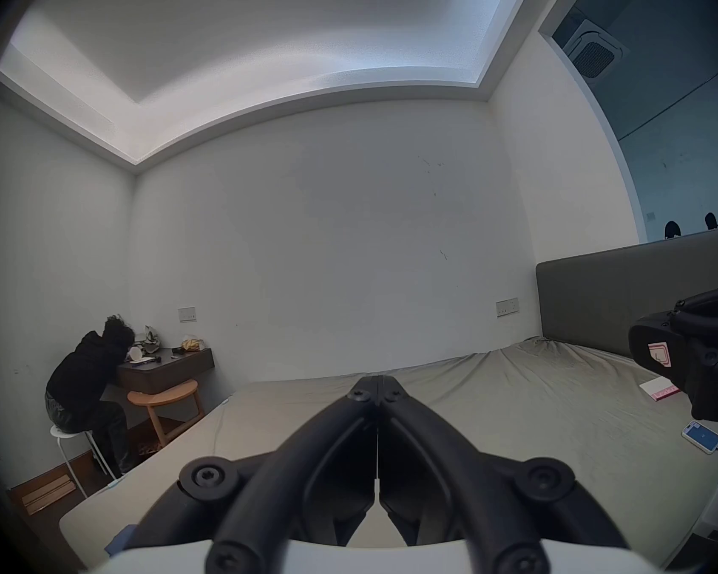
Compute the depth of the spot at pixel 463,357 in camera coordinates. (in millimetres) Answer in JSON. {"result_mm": 1357}
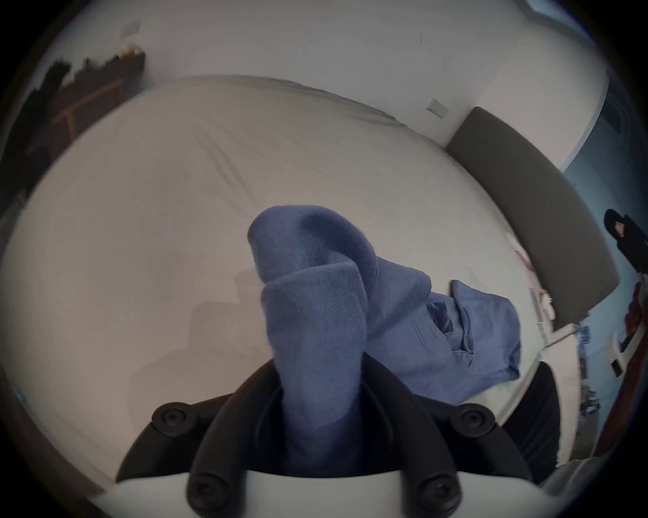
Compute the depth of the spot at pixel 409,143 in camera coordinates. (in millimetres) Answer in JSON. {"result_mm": 696}
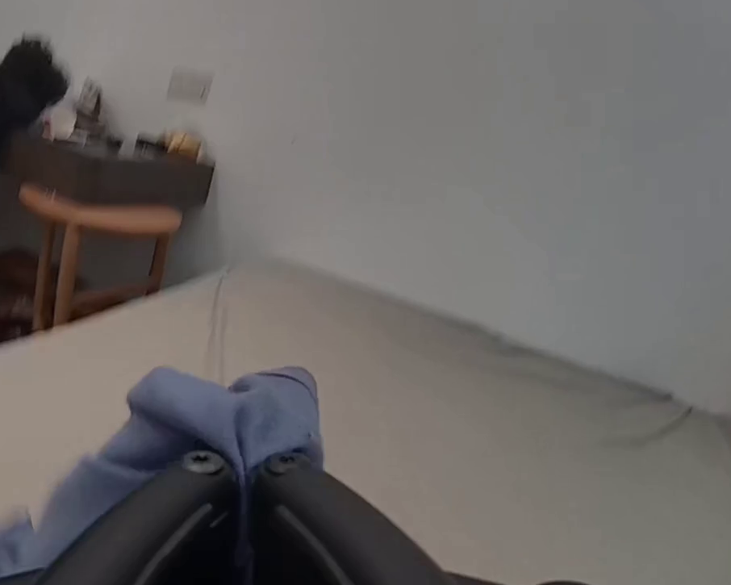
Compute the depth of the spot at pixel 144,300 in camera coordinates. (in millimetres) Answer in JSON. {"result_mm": 861}
